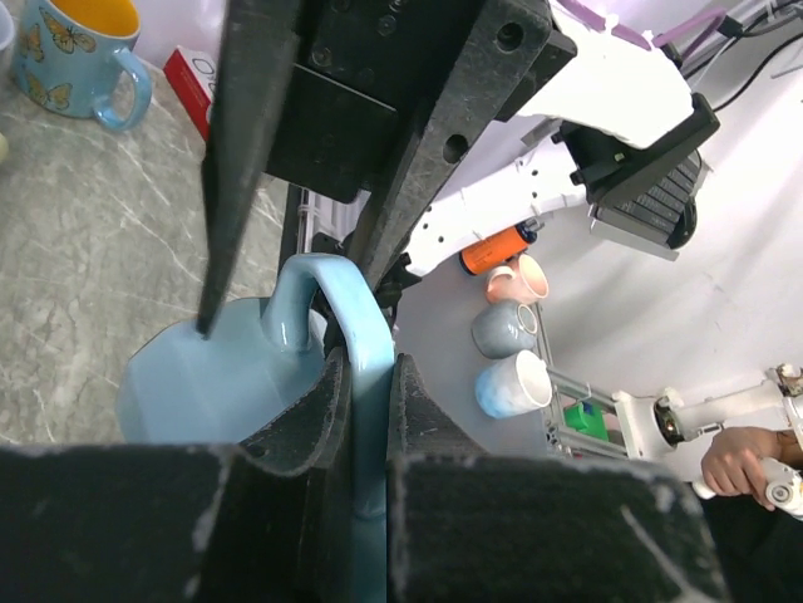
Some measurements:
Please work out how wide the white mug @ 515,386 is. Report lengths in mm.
115mm
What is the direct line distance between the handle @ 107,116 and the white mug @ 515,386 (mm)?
602mm
